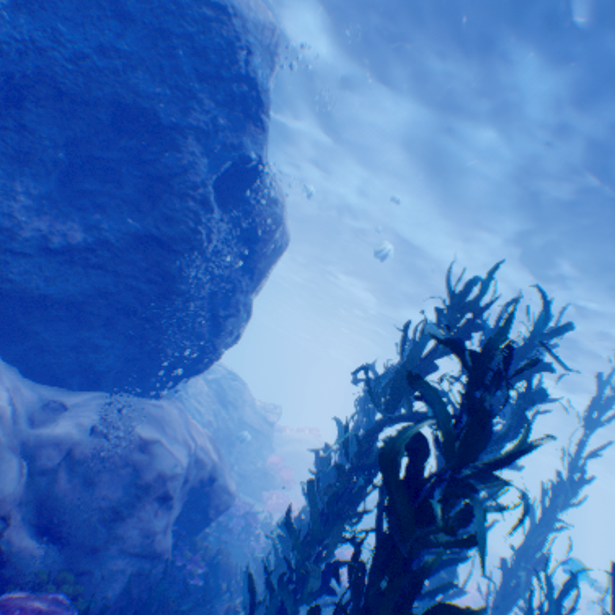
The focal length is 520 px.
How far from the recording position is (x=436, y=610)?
3.10 meters

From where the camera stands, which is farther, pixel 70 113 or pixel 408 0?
pixel 408 0

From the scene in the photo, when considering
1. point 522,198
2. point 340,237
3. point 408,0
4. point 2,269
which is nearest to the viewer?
point 2,269

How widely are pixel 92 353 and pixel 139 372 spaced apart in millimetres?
984

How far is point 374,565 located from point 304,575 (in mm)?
2015

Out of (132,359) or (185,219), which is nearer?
(185,219)

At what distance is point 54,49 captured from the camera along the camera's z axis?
25.0 feet

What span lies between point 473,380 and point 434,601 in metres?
6.03

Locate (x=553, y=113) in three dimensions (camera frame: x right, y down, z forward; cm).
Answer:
(545, -421, 1169)

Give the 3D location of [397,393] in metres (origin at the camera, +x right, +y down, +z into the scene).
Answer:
(0.91, 0.89, 5.14)

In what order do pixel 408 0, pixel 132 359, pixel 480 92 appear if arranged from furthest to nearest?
pixel 480 92, pixel 408 0, pixel 132 359

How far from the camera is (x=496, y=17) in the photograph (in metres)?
10.4

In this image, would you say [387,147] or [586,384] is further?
[586,384]

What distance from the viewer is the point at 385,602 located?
125 inches

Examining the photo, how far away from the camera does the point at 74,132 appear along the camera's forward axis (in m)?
8.25

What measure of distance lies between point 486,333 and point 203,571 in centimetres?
653

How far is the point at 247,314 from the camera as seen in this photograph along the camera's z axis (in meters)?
10.5

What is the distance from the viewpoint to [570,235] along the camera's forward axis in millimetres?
15514

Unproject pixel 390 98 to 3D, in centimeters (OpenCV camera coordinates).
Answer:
(226, -550, 1446)

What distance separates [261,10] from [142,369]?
636 cm

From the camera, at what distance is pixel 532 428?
46.4 m

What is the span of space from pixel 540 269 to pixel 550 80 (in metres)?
8.80

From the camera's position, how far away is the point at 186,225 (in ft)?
27.8
